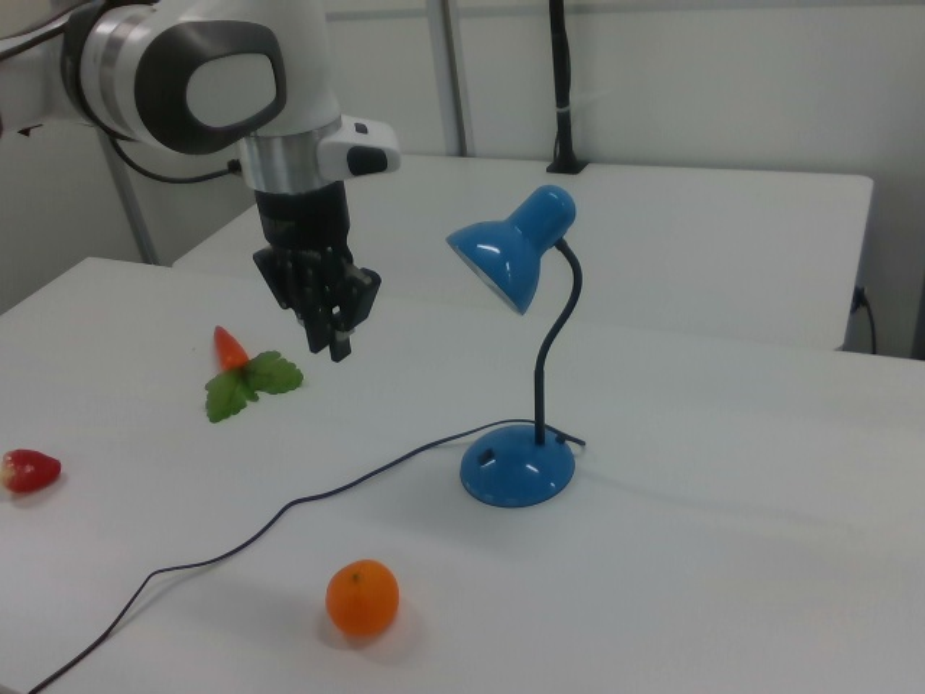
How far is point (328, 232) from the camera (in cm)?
73.3
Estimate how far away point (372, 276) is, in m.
0.75
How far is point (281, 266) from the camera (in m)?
0.81
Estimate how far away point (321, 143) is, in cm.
68.5
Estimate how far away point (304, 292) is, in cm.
79.8
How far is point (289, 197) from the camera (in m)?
0.73
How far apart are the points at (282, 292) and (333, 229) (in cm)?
10.9
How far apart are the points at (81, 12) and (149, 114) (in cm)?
12.4
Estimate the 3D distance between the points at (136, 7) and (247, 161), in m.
0.13
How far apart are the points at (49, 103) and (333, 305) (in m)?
0.27
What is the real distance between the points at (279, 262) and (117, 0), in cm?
25.1
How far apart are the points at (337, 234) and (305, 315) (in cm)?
10.5
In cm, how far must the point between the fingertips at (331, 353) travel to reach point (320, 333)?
2.2
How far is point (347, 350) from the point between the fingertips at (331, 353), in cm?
2.6
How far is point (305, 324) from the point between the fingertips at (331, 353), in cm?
3.9
